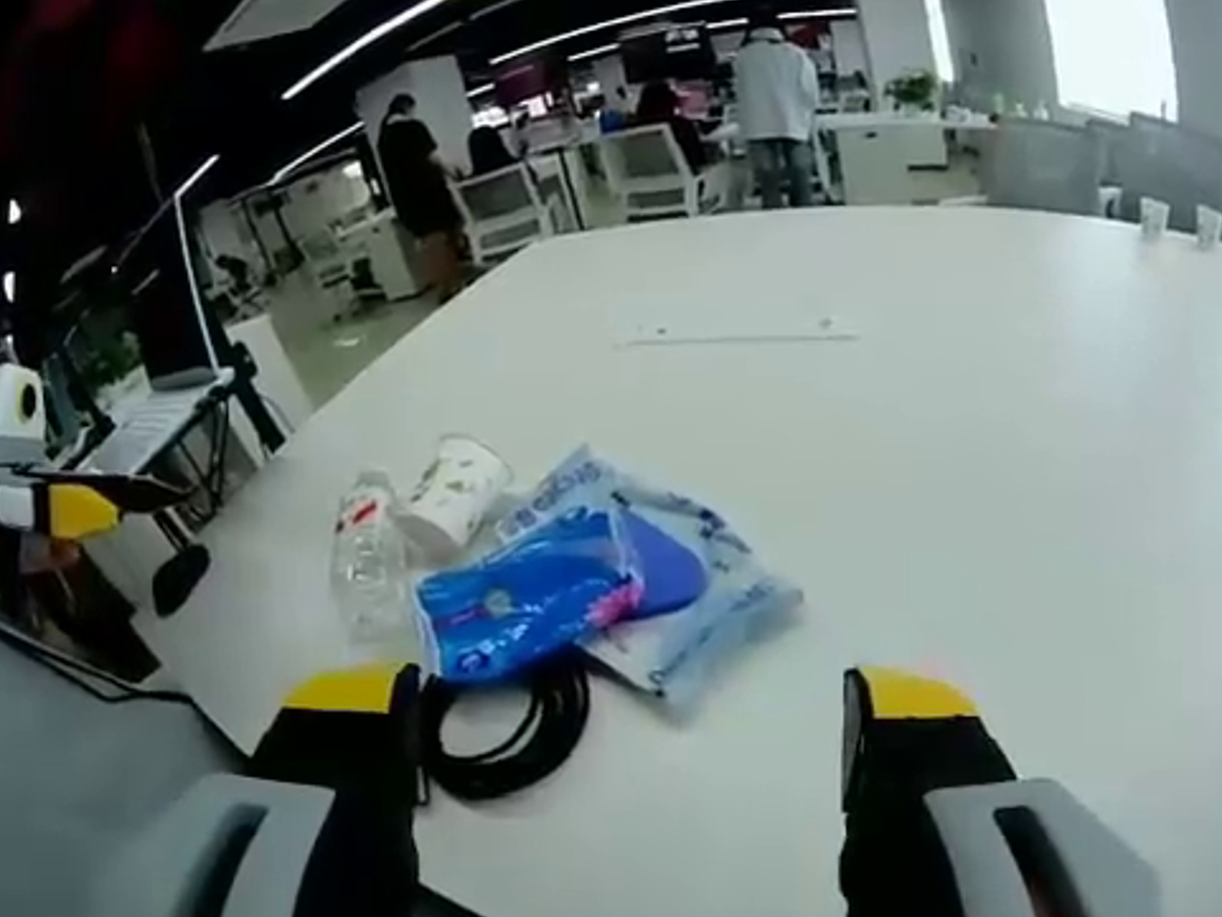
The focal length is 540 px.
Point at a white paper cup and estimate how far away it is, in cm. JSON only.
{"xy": [450, 504], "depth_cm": 38.3}
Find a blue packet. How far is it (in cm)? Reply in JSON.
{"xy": [562, 582], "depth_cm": 31.6}
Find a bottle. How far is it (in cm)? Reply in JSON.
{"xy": [372, 555], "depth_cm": 36.3}
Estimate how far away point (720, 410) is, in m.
0.483
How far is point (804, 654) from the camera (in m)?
0.269
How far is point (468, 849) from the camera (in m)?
0.208
